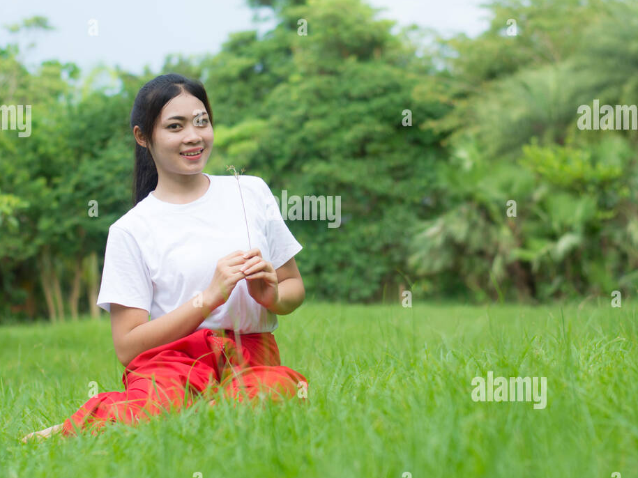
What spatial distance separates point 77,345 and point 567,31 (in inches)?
640

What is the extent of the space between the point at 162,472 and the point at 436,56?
20846 mm

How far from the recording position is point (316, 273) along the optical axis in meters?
19.9

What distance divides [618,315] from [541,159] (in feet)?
41.1

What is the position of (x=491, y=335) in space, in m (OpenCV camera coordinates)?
(0.68, 0.38, 2.86)

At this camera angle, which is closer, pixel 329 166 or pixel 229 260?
pixel 229 260

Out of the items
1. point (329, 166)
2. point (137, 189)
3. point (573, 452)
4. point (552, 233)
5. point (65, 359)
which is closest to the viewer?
point (573, 452)

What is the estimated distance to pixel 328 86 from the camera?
19.5 metres

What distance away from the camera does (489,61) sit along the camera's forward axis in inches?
779

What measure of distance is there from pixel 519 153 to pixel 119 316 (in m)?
15.6

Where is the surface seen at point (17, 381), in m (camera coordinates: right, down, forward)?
(-1.88, 0.89, 4.47)

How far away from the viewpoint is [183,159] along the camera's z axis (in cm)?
257

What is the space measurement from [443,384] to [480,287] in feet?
53.7

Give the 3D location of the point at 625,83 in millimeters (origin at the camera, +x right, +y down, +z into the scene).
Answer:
(5232, -2647, 12463)

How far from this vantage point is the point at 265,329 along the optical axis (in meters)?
2.63

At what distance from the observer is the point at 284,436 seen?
6.24 ft

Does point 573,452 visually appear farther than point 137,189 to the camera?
No

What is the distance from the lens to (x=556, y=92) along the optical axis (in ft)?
52.4

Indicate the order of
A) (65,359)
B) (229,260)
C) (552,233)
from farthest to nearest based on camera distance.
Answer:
(552,233), (65,359), (229,260)

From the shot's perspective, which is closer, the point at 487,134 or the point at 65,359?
the point at 65,359

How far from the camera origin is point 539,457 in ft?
5.26

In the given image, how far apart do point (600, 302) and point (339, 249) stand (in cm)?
1575

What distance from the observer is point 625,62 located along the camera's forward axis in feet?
40.9
